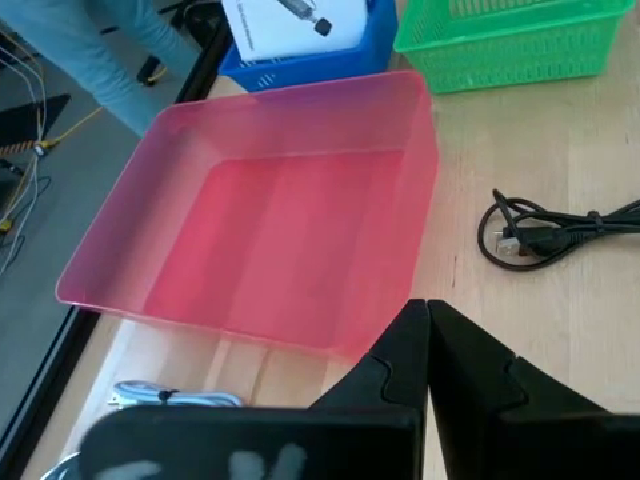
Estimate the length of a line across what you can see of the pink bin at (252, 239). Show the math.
Physical size ≈ 18.9 cm
Edges: (227, 331), (272, 91)
Size in pixels = √((272 - 227)² + (331 - 91)²) = 244 px
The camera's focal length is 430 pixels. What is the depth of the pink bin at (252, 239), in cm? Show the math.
Distance from the camera = focal length × physical size / size in pixels = 430 × 18.9 / 244 = 33.3 cm
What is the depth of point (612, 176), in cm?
26.4
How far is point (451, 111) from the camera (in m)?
0.341
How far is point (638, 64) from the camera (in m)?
0.297
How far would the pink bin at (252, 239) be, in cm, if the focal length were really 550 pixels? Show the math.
Distance from the camera = focal length × physical size / size in pixels = 550 × 18.9 / 244 = 42.6 cm
